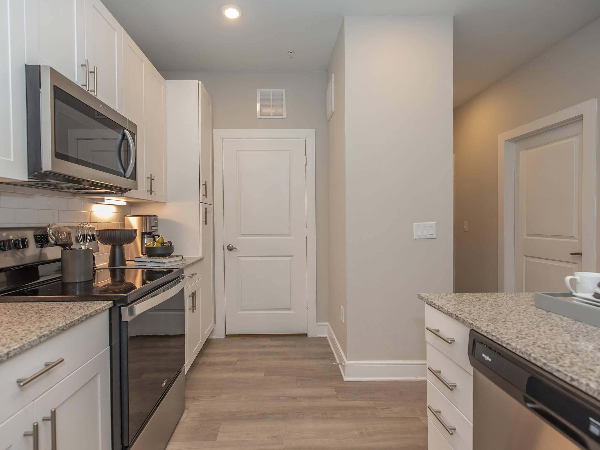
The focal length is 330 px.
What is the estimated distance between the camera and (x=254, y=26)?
98.6 inches

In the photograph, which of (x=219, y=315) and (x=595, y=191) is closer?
(x=595, y=191)

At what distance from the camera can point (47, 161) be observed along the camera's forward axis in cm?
123

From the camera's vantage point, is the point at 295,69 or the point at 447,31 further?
the point at 295,69

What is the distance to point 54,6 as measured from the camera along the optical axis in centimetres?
136

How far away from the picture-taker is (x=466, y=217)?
13.9 ft

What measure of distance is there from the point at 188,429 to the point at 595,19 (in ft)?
13.0

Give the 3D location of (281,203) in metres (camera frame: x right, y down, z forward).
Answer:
(-0.20, -0.22, 3.37)

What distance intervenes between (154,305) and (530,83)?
12.1 feet

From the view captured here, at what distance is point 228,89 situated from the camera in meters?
3.32

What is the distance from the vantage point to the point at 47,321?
0.99 m

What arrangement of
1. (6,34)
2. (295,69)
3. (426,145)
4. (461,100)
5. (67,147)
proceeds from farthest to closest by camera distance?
(461,100) > (295,69) > (426,145) > (67,147) > (6,34)

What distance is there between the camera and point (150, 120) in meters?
2.39

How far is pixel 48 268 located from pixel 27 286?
0.16 meters

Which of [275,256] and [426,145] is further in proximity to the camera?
[275,256]

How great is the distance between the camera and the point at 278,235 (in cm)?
337

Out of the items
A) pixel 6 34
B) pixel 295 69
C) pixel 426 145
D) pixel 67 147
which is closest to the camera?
pixel 6 34

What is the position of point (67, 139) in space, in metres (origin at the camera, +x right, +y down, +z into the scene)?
(-0.98, -0.36, 1.34)

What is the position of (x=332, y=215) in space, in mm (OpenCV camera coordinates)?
(302, -94, 3094)

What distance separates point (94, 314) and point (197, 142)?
192 cm

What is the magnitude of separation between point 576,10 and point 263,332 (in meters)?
3.66

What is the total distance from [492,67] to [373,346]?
2915 millimetres

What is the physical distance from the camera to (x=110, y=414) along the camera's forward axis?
1259mm
